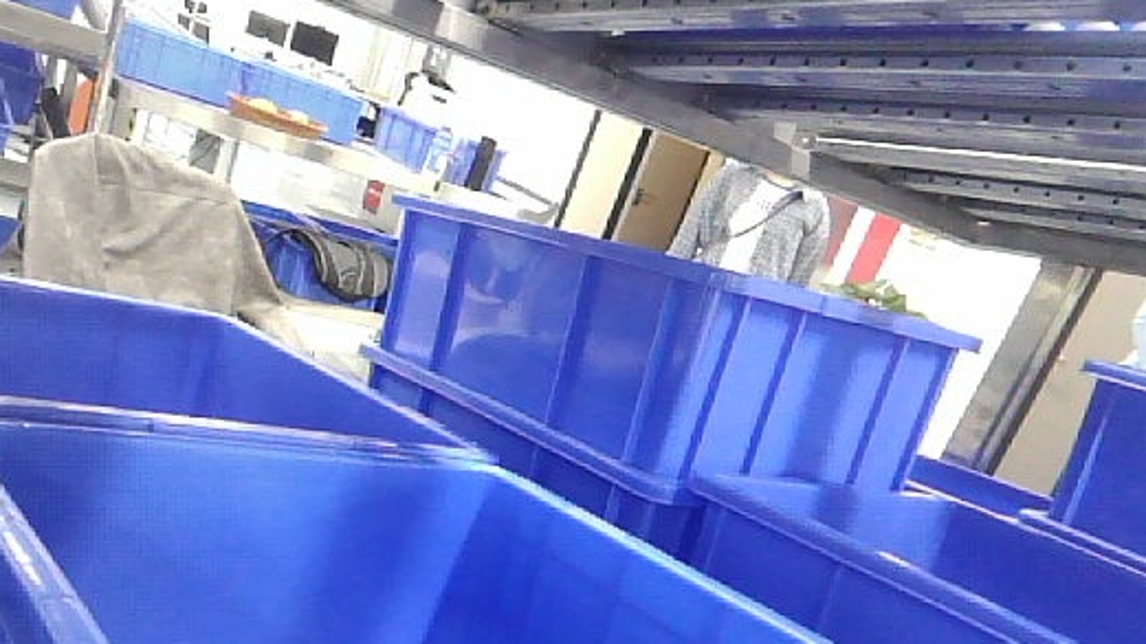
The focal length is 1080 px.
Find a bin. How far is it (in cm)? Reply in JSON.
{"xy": [682, 368], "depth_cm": 79.6}
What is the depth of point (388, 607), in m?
0.666
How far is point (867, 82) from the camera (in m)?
0.789
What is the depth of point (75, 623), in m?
0.334
